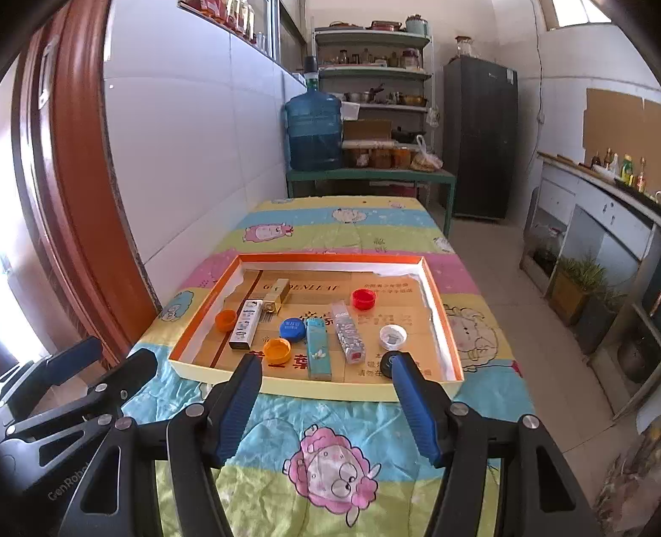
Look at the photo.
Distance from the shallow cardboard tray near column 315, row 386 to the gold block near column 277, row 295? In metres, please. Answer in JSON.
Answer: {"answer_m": 0.151}
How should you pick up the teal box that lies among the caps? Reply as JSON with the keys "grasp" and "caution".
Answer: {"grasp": "close the fingers gently across its narrow sides", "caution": "avoid crushing the box or knocking the caps beside it"}
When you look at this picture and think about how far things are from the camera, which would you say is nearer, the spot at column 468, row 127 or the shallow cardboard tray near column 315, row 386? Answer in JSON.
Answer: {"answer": "shallow cardboard tray near column 315, row 386"}
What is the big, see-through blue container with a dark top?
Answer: A large water bottle
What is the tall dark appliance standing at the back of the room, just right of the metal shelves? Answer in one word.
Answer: Refrigerator
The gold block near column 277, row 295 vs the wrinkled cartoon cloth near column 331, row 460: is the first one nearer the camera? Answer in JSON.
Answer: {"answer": false}
